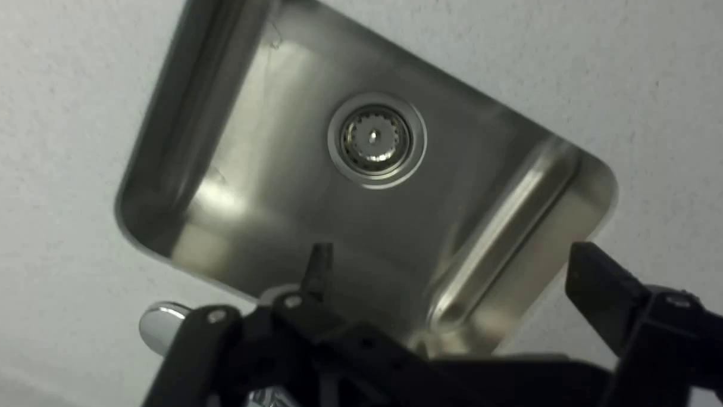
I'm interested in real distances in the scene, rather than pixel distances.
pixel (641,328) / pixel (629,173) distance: 30.5cm
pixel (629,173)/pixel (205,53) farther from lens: Pixel (205,53)
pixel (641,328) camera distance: 9.5cm
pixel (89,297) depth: 42.1cm
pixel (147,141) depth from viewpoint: 38.8cm
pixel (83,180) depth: 37.9cm
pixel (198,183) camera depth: 52.4cm
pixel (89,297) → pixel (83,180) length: 11.9cm
